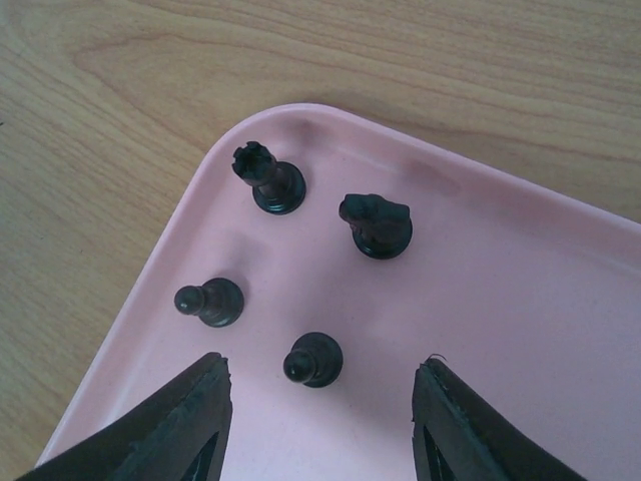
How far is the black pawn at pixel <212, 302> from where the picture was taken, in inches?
Around 4.5 in
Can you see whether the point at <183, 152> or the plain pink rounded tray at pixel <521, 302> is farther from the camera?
The point at <183, 152>
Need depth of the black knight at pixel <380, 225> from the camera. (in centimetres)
Around 9.9 cm
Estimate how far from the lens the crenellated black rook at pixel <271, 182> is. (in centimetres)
Around 11.4 cm
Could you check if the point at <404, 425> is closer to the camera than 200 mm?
Yes
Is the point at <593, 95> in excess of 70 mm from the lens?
Yes
